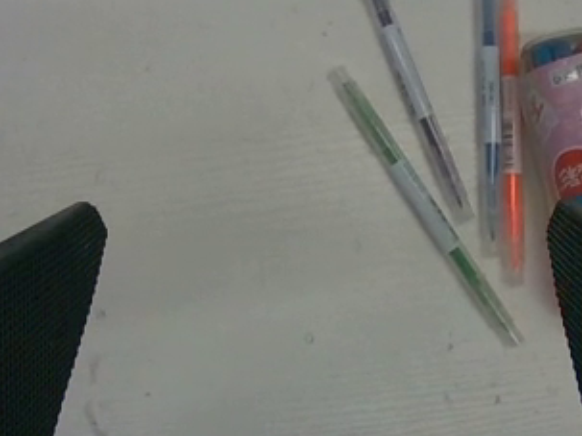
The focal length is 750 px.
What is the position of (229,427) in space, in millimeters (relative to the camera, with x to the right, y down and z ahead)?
(-26, 91, 344)

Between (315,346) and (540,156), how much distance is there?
0.135 m

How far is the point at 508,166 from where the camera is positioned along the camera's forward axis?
0.351 m

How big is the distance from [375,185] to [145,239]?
0.356 feet

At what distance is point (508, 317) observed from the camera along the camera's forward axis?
0.350 metres

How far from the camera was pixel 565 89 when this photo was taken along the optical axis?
31.9cm

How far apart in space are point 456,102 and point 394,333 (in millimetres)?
114

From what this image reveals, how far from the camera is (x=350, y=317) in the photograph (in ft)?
1.145

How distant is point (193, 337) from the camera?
1.135 ft

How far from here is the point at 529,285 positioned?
0.353 m

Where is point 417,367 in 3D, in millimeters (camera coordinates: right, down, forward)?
(59, 68, 349)

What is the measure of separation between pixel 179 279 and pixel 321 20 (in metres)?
0.140

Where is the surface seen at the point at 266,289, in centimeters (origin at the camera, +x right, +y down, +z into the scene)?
(-1.1, 3.1, 34.9)

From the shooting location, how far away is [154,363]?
345mm

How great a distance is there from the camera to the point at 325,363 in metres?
0.347

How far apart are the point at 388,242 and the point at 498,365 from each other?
0.076m

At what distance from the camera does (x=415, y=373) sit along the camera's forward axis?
34.8 centimetres

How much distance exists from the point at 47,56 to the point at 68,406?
0.515 feet
